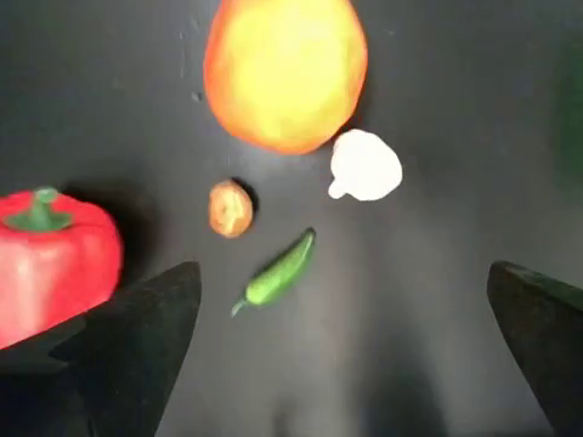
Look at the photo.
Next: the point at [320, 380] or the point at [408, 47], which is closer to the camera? point at [408, 47]
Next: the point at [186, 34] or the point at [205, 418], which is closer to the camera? point at [186, 34]
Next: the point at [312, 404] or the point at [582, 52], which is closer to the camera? point at [582, 52]
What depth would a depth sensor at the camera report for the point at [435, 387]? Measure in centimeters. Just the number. 24.3
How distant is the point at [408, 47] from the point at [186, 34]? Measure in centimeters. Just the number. 11.9
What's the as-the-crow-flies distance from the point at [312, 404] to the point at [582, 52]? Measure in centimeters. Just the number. 25.5
